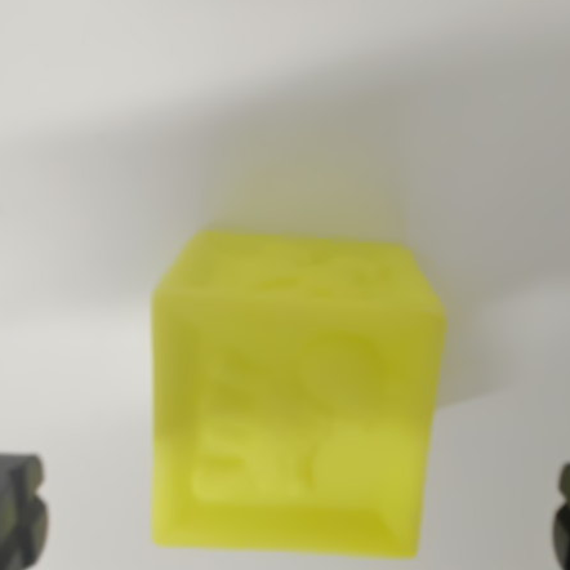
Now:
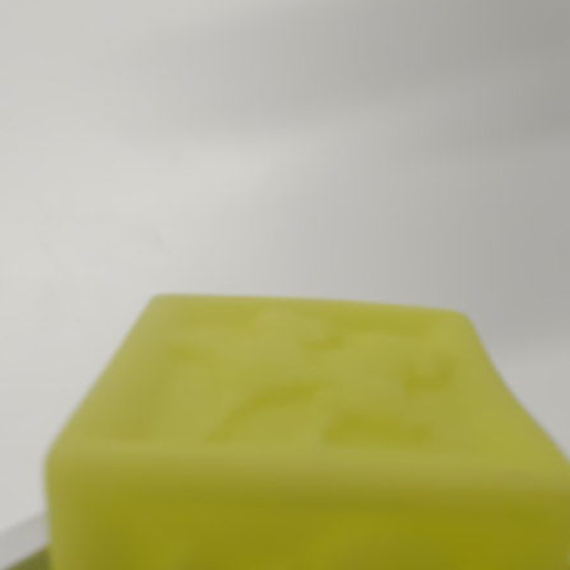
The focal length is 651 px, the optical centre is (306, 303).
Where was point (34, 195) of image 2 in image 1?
out of view
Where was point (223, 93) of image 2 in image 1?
[91, 73]
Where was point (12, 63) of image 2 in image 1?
out of view
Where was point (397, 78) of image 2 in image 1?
[477, 41]
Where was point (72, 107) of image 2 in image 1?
out of view
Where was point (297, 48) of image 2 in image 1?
out of view
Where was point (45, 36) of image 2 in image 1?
out of view
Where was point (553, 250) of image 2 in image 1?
out of view
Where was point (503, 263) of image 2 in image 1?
out of view
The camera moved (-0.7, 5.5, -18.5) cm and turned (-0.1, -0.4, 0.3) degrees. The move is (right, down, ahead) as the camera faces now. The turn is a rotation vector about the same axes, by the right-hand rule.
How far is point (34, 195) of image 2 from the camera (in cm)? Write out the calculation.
Same point in image 1: out of view, so can't triangulate
Estimated depth ≈ 35.5 cm
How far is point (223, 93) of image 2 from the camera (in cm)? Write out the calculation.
Same point in image 1: (91, 73)
Lens distortion: small
Corrected for the turn = (91, 73) rotated by (0.1, 0.4, -0.3) degrees = (95, 73)
Parallax in x = 95 − 223 = -128 px
Pixels from centre = 95 − 306 = -211 px
Depth = (focal length × move right − pixels from centre × move ahead) ÷ parallax = (651 × (-0.7) − (-211) × (-18.5)) ÷ (-128) = (-455.7 − 3903.5) ÷ (-128) = -4359.2 ÷ (-128) = 34.1 cm
